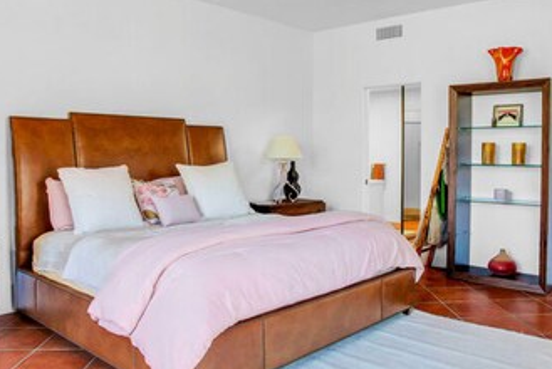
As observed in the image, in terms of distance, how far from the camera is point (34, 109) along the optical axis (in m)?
4.38

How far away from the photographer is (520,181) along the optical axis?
5125 mm

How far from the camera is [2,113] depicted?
4.21 meters

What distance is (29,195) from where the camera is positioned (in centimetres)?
419

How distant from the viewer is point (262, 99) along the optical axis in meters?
6.24

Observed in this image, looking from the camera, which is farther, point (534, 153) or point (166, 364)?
point (534, 153)

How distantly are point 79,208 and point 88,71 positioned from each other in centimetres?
144

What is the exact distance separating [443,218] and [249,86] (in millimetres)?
2729

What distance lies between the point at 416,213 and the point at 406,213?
0.19 meters

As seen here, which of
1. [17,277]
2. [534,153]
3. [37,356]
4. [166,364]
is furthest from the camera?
[534,153]

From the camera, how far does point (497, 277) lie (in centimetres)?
498

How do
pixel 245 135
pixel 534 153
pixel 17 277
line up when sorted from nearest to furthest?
pixel 17 277
pixel 534 153
pixel 245 135

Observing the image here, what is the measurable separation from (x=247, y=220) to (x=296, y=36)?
3387 millimetres

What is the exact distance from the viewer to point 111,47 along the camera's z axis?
4813 millimetres

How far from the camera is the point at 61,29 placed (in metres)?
4.49

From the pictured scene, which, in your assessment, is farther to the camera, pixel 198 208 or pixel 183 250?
pixel 198 208

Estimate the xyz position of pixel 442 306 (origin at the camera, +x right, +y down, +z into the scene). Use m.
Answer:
(1.43, 1.04, 4.32)

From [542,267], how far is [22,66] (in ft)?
15.9

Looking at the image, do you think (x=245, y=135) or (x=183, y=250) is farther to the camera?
(x=245, y=135)

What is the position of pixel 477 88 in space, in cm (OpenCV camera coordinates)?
(204, -98, 497)

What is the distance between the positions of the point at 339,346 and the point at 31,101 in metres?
3.16

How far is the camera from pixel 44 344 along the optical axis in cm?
369

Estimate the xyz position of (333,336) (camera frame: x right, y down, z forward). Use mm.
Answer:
(373, 966, 3287)
